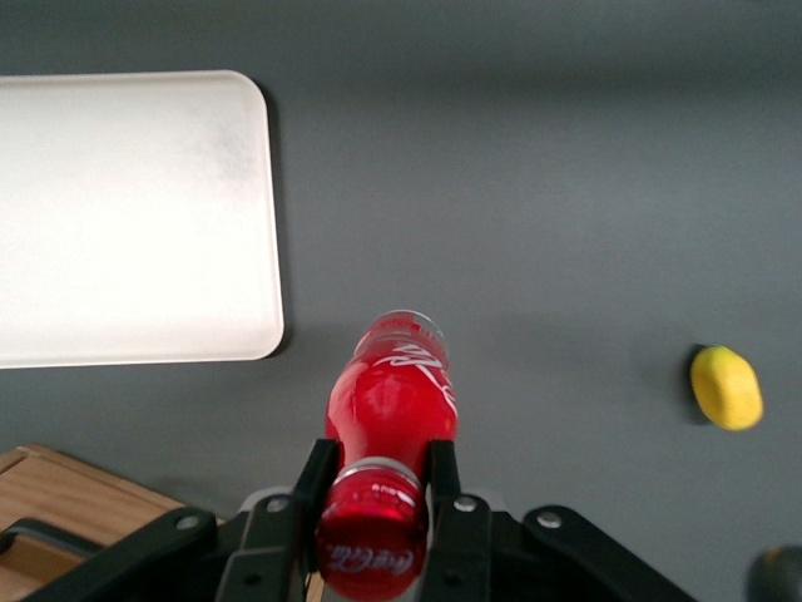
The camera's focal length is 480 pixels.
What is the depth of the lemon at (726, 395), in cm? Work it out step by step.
Actual size ≈ 8.2 cm
Endpoints: (713, 345), (736, 430)
Apparent size = √((736 - 713)² + (430 - 345)²) = 88 px
Depth = focal length · actual size / apparent size = 480 · 8.2 / 88 = 44.7 cm
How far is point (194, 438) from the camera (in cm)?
49.8
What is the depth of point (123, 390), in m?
0.49
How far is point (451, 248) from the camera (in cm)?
46.9
